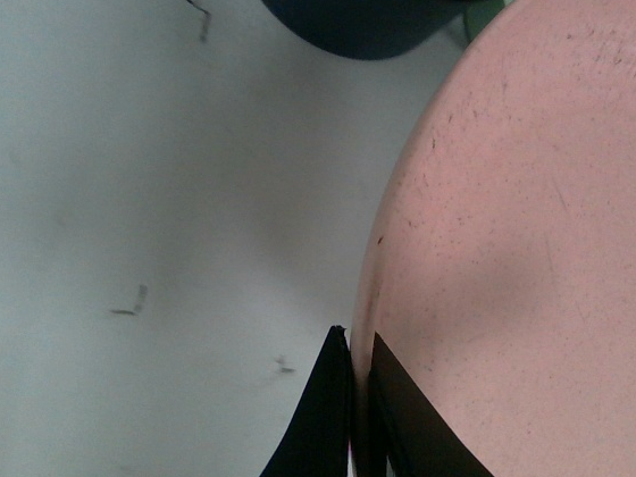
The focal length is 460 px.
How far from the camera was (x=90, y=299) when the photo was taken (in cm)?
21.0

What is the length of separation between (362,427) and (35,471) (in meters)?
0.181

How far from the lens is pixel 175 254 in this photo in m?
0.229

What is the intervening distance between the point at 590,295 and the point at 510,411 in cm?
4.6

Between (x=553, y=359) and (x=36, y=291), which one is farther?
(x=36, y=291)

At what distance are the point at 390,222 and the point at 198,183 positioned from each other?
6.47 inches

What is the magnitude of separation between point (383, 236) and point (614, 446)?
0.122 metres

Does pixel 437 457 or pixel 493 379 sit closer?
pixel 437 457

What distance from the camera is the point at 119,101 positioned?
0.229m

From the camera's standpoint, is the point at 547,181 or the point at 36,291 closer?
the point at 547,181

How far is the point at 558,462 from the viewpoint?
5.52 inches

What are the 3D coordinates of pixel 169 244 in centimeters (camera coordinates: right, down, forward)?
(-7.6, 0.3, 22.9)

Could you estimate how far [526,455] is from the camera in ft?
0.443

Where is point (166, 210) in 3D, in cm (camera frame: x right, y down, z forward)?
(-7.8, -1.4, 23.1)

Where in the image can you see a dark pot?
(370, 2)

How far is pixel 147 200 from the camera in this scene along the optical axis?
0.227 m

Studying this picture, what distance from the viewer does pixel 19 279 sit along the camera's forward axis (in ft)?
0.656

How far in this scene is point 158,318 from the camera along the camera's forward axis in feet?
0.728
